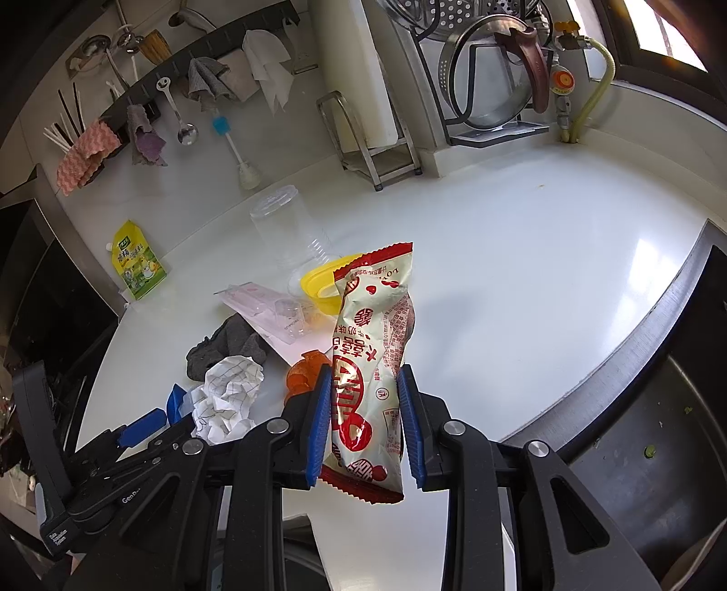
- What depth does the camera see the white counter at (x=500, y=282) at?
[A] 7.8 in [B] 4.5 in
- A
- How far does the camera sit from the spot at pixel (x=321, y=426)?
[A] 10.1 in [B] 5.8 in [C] 3.3 in [D] 17.7 in
- C
- What's the distance from my viewpoint to the spot at pixel (x=275, y=204)?
[A] 35.3 in [B] 13.9 in [C] 8.7 in [D] 22.2 in
- C
- What's the depth of the spot at pixel (x=442, y=282) in this frame?
[A] 4.5 in [B] 8.7 in [C] 33.3 in [D] 17.0 in
- B
- By how much does the camera's distance to the spot at pixel (x=153, y=184) exceed its distance to the spot at pixel (x=356, y=102)?
[A] 17.4 in [B] 6.0 in [C] 10.2 in
- B
- i need the depth for the spot at pixel (x=545, y=198)
[A] 6.9 in [B] 10.0 in
- B
- I want to know how far the spot at pixel (x=297, y=138) is from the camera.
[A] 19.7 in [B] 30.4 in [C] 72.3 in [D] 46.9 in
- A
- Now find how far the white counter at (x=500, y=282) is from the spot at pixel (x=275, y=204).
[A] 7.7 in [B] 11.6 in
- A
